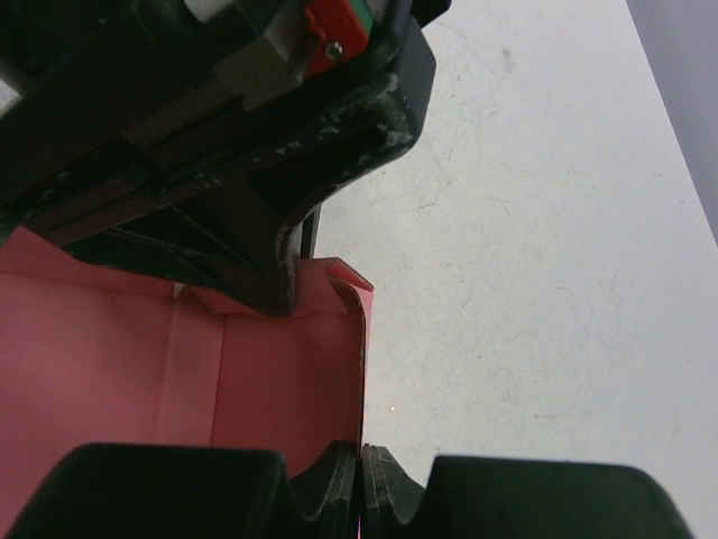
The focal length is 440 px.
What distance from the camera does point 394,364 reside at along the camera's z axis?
0.801ft

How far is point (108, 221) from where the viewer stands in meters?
0.103

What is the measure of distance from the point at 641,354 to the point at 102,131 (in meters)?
0.461

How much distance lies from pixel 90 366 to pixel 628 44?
1.697 ft

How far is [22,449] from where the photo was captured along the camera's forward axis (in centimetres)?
14.8

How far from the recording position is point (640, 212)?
1.367 feet

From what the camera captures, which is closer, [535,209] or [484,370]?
[484,370]

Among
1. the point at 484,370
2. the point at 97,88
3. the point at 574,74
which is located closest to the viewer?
the point at 97,88

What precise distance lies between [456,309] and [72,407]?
0.203 m

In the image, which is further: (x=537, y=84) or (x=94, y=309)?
(x=537, y=84)

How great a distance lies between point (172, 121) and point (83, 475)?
0.057 metres

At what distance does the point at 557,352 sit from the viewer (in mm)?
330

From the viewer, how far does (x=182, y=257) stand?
5.10 inches

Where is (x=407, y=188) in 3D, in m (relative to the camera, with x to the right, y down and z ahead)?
(0.030, -0.047, 0.258)

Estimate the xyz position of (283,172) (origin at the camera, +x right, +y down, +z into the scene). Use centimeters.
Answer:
(-1.6, -2.0, 9.5)

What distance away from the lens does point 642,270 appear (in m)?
0.413

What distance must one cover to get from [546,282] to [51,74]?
12.83 inches

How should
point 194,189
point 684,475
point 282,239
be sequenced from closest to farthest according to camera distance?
point 194,189 < point 282,239 < point 684,475

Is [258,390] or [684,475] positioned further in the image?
[684,475]

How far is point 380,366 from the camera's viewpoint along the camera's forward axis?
0.239 meters

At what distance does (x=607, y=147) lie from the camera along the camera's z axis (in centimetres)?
39.1

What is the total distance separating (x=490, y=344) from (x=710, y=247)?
1.308ft

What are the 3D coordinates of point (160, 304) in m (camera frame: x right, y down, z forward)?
(-0.079, 0.015, 0.177)
